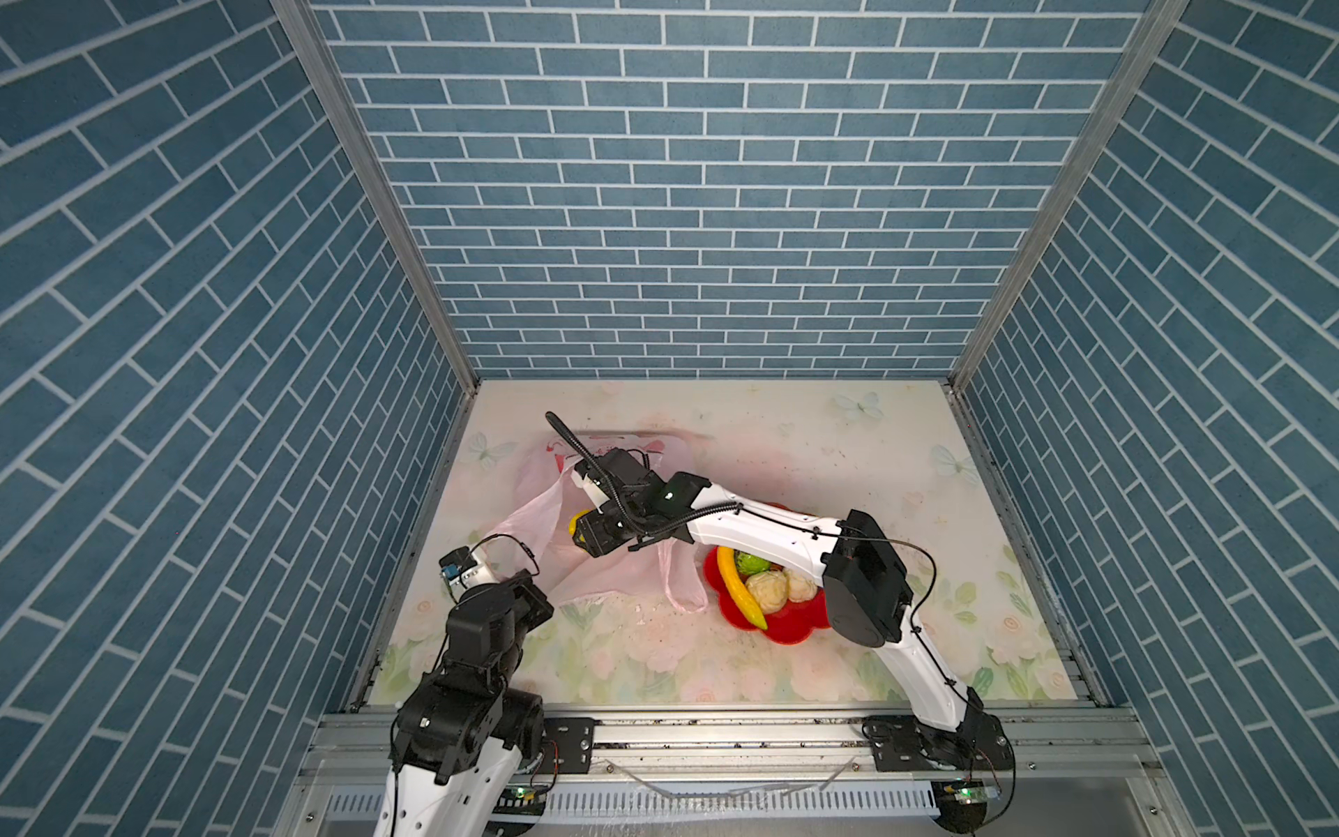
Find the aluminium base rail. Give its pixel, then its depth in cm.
(1040, 745), 77.1 cm
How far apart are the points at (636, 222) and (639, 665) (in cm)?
77.9
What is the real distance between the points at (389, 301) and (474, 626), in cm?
70.4
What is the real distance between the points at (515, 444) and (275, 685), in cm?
55.1
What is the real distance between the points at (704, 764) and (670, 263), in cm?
86.6
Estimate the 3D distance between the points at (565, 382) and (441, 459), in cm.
32.5
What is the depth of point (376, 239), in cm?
92.8
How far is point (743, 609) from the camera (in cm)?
82.7
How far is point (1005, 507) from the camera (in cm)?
107.8
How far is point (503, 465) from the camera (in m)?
1.080
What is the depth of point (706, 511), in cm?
59.4
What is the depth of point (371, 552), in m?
0.899
